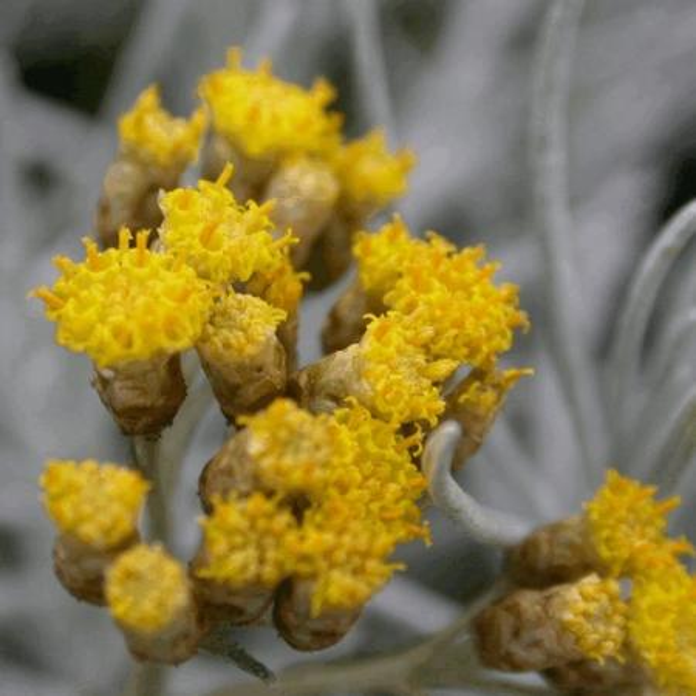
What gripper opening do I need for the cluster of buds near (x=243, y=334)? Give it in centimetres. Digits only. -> 1.7
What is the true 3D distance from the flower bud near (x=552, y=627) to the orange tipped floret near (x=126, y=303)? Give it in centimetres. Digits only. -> 1.7
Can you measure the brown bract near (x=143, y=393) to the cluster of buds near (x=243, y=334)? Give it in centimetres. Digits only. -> 0.4
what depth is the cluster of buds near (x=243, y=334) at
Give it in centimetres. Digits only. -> 6.6
